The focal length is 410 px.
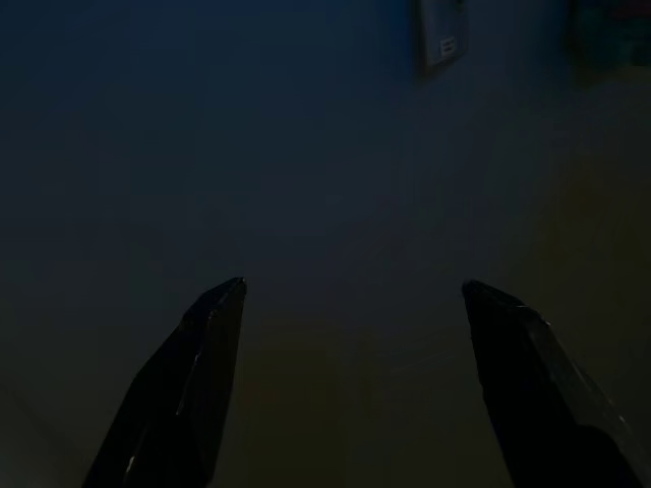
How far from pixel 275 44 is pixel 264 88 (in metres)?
0.034

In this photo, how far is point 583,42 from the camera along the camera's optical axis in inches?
12.95

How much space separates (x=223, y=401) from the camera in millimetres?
92

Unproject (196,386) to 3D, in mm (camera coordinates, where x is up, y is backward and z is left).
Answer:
(-26, -74, 23)

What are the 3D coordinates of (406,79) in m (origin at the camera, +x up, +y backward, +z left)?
(0.138, -0.339, -0.068)

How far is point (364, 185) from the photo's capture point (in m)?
0.380

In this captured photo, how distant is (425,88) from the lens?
1.133 feet

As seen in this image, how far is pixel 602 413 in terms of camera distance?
0.064m

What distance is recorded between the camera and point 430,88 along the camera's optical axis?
34.6 centimetres

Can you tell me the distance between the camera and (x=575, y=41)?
0.335m

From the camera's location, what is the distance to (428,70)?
337 mm

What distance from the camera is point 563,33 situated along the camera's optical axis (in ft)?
1.094

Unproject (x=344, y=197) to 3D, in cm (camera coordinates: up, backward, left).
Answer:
(4.5, -38.2, -1.8)
